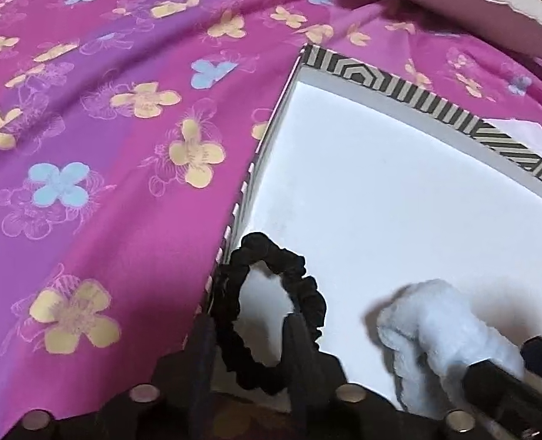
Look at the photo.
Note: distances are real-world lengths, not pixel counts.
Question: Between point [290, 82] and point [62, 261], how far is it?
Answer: 6.6 inches

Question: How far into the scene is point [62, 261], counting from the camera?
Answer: 5.9 inches

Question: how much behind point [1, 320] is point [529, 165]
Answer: 4.5 inches

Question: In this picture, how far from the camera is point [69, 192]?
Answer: 7.1 inches

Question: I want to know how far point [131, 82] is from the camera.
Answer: 9.0 inches

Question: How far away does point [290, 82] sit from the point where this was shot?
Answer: 8.6 inches

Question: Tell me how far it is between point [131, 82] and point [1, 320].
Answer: 6.9 inches

